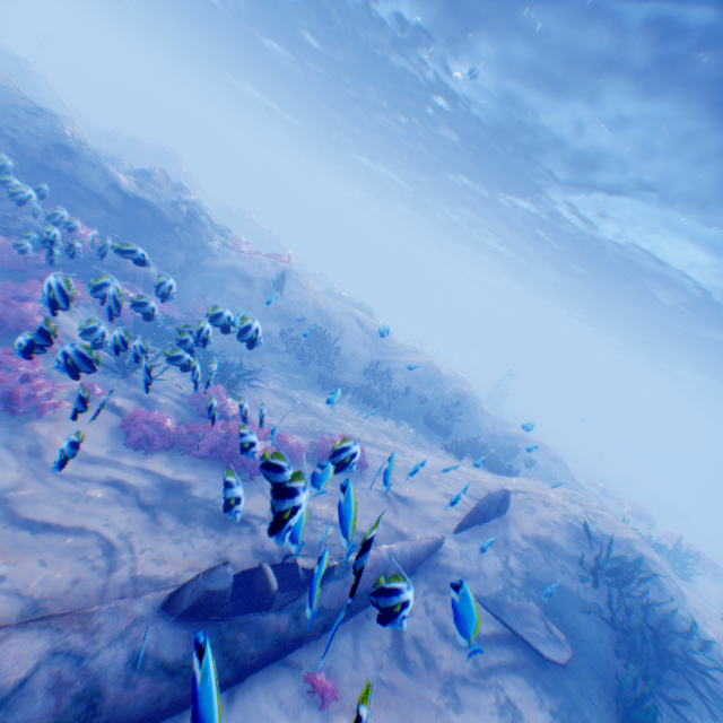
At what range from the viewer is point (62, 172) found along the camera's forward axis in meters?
11.4

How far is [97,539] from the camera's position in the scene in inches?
221

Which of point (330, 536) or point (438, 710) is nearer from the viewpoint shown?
point (438, 710)

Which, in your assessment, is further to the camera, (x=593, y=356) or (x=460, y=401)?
(x=593, y=356)

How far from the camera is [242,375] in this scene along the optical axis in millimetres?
11547

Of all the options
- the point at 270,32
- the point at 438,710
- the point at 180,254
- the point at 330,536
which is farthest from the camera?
the point at 270,32

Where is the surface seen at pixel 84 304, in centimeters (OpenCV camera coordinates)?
(-791, -163, 1031)

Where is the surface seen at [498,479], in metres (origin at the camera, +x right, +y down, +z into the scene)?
(4.25, 3.65, 11.19)

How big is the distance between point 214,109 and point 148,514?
238ft

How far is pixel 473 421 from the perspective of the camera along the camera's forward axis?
55.3ft

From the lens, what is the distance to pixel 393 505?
27.8 feet

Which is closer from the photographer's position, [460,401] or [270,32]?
[460,401]

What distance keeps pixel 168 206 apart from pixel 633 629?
59.2ft

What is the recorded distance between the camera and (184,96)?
67.9 meters

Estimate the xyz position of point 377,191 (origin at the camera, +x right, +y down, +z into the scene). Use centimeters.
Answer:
(194, -2011, 4275)

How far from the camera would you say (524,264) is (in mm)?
33812

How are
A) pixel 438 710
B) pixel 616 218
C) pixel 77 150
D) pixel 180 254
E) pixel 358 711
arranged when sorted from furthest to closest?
pixel 616 218 → pixel 180 254 → pixel 77 150 → pixel 438 710 → pixel 358 711

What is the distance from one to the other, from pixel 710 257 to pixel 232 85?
41311mm

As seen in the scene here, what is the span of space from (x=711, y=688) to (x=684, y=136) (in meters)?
12.7

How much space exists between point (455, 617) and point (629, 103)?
514 inches

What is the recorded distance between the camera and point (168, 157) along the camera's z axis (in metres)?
31.1

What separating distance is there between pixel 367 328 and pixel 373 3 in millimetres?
11830

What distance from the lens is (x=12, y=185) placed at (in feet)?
25.2
